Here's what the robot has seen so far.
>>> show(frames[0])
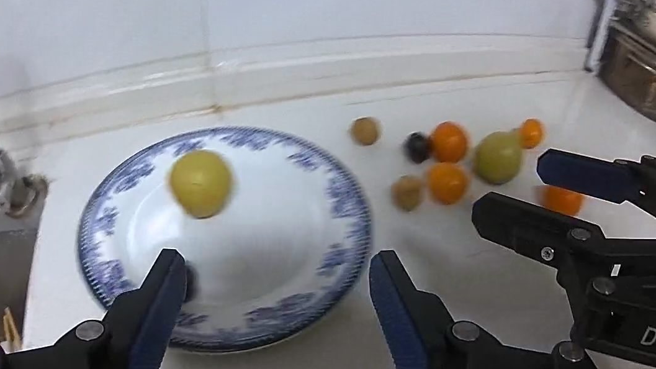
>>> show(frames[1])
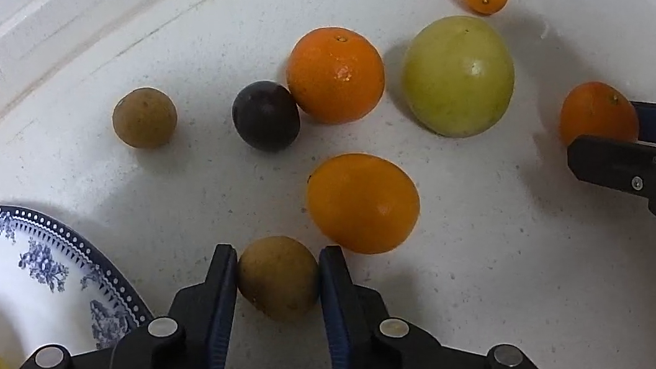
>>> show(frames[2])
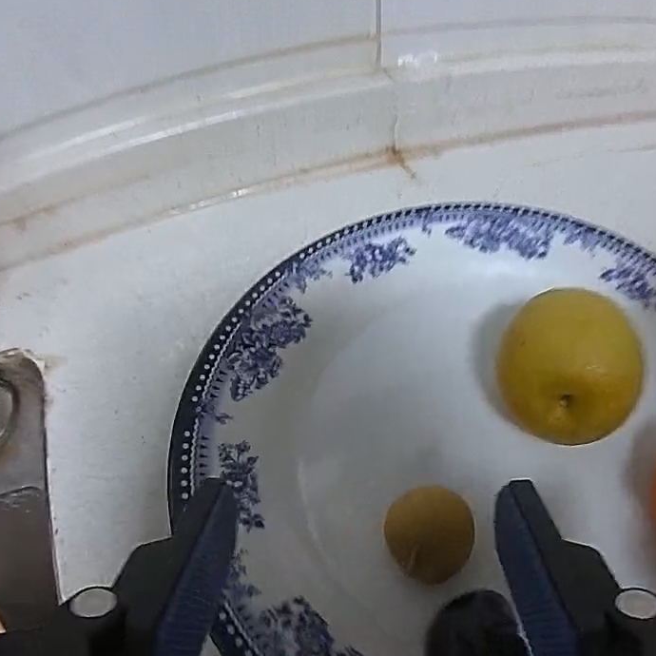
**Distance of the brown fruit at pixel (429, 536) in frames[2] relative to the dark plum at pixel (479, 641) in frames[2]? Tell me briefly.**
Looks like 3.2 centimetres.

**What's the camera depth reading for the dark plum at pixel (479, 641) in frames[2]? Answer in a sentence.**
The depth is 13.2 centimetres.

